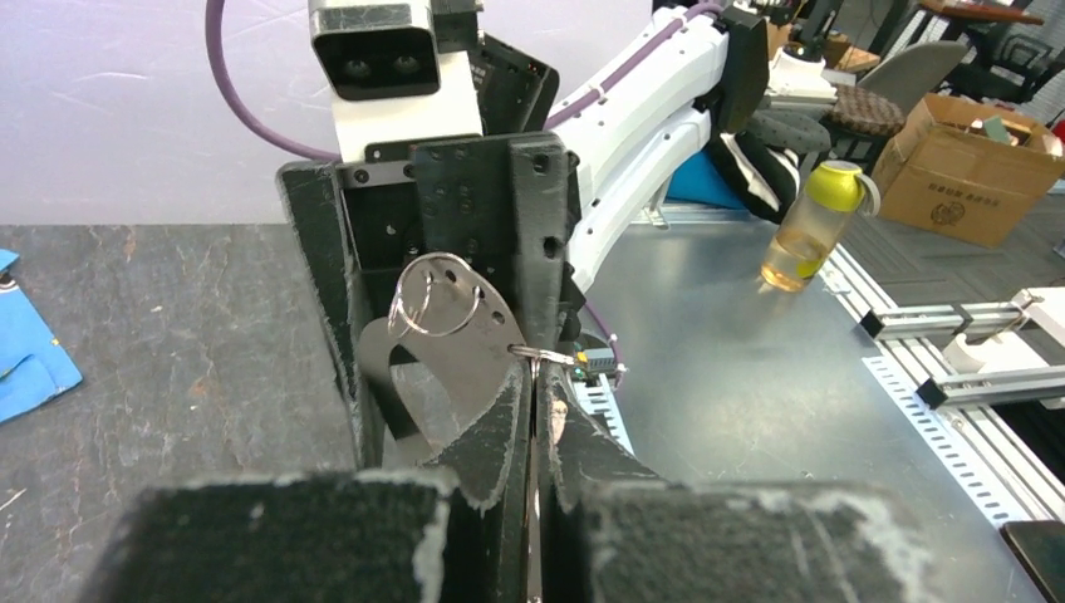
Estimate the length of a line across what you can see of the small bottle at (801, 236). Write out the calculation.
Actual size ≈ 17.9 cm
Edges: (763, 277), (862, 173)
Apparent size = √((862 − 763)² + (277 − 173)²) = 144 px
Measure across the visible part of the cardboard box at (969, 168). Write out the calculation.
Actual size ≈ 59.0 cm
Edges: (951, 235), (987, 105)
Apparent size = √((987 − 951)² + (235 − 105)²) = 135 px
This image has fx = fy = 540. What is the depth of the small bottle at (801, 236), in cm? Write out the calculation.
Depth = focal length × actual size / apparent size = 540 × 17.9 / 144 = 67.1 cm
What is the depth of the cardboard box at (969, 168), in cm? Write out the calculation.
Depth = focal length × actual size / apparent size = 540 × 59.0 / 135 = 236.0 cm
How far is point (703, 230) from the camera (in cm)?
82.1
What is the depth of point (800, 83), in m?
1.18
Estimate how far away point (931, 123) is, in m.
2.27
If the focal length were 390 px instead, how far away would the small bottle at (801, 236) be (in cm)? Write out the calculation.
Depth = focal length × actual size / apparent size = 390 × 17.9 / 144 = 48.5 cm
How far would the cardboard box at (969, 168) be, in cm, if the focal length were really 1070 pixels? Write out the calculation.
Depth = focal length × actual size / apparent size = 1070 × 59.0 / 135 = 467.6 cm
